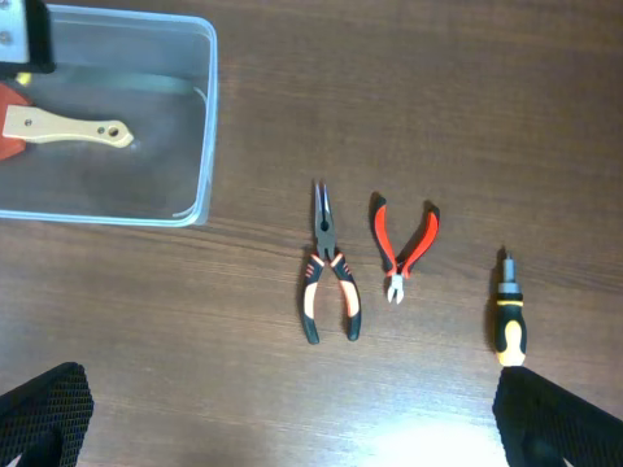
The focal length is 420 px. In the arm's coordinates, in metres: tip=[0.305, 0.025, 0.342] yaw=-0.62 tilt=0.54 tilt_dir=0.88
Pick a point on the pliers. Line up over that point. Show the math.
Pliers: at (329, 253)
Going straight down, the gripper lands at: (278, 302)
Error right in the image ≈ 0.052 m
Error up in the image ≈ 0.051 m
Image right, in the arm's axes = (cos(yaw), sin(yaw)) = (cos(-0.62), sin(-0.62)) = (0.814, -0.581)
Image up, in the arm's axes = (-sin(yaw), cos(yaw)) = (0.581, 0.814)
Move = error right × image right + error up × image up = 0.052 × (0.814, -0.581) + 0.051 × (0.581, 0.814) = (0.072, 0.011) m
New position = tip + move = (0.305, 0.025) + (0.072, 0.011) = (0.377, 0.036) m
Length of the move = √(0.072² + 0.011²) = 0.073 m
Lined up to begin with (within 0.02 m)? 0.073 ≥ 0.02, so no
